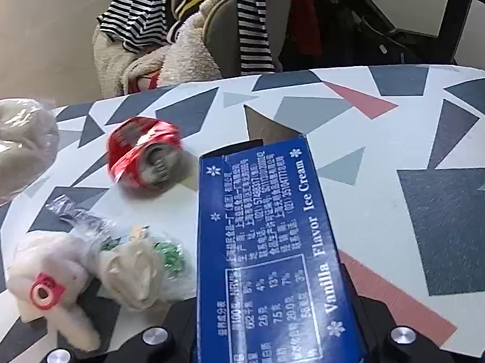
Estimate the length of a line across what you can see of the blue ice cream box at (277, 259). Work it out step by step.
Actual size ≈ 3.9 cm
Endpoints: (197, 271), (337, 251)
Apparent size = √((337 - 197)² + (271 - 251)²) = 141 px
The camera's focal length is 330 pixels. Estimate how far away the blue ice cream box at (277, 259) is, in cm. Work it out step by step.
Depth = focal length × actual size / apparent size = 330 × 3.9 / 141 = 9.1 cm
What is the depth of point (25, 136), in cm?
15.7
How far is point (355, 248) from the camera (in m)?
0.26
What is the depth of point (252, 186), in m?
0.10
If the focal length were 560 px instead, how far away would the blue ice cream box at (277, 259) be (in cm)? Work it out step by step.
Depth = focal length × actual size / apparent size = 560 × 3.9 / 141 = 15.5 cm
